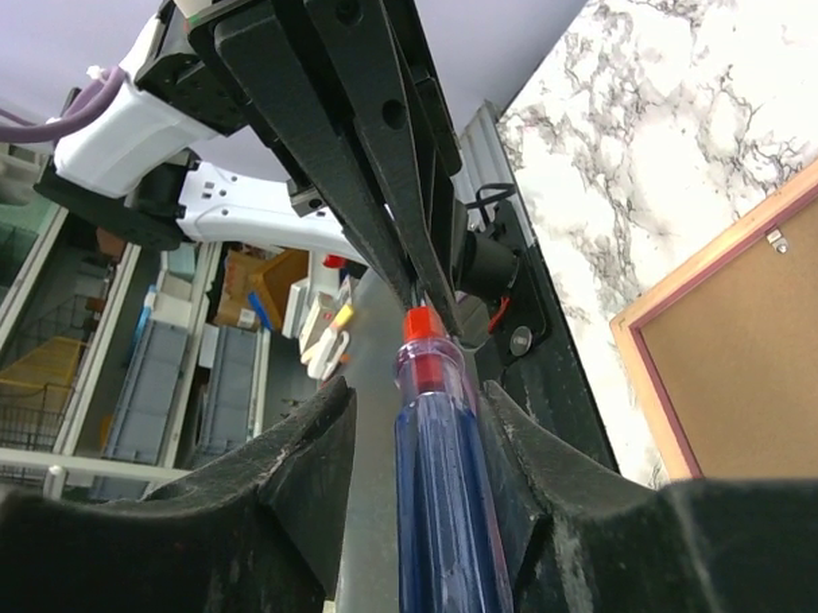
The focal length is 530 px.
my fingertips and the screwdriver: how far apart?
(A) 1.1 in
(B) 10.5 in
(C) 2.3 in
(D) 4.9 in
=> C
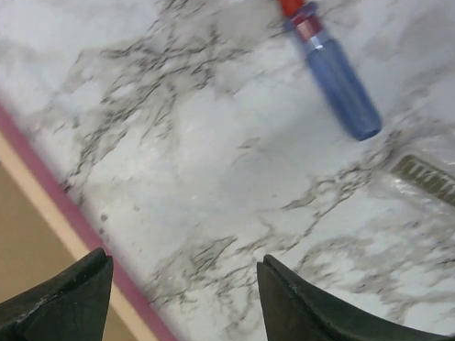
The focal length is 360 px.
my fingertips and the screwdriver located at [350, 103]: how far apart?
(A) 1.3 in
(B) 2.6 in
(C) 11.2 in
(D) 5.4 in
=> D
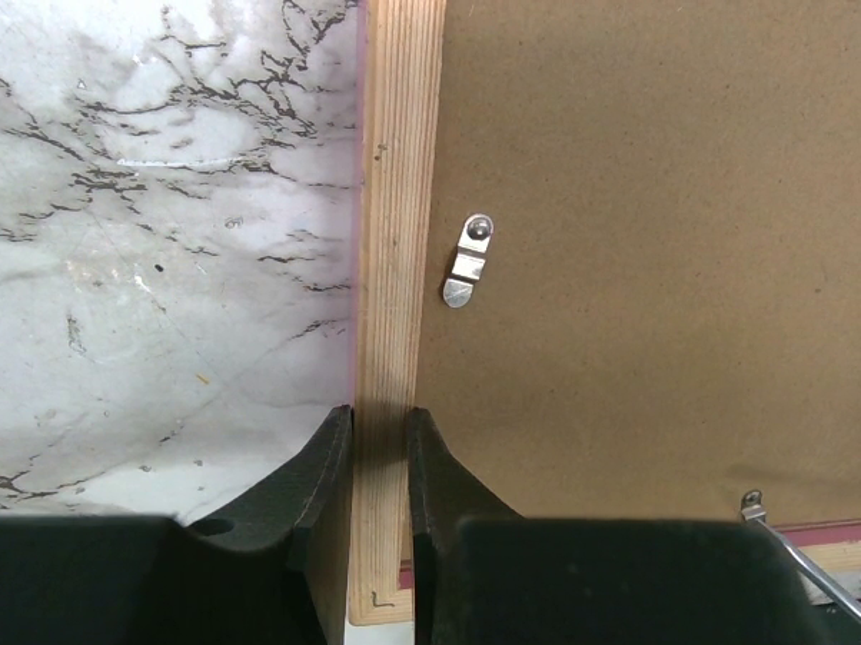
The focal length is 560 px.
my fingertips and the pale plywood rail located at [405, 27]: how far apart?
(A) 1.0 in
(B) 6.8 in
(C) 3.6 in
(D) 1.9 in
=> C
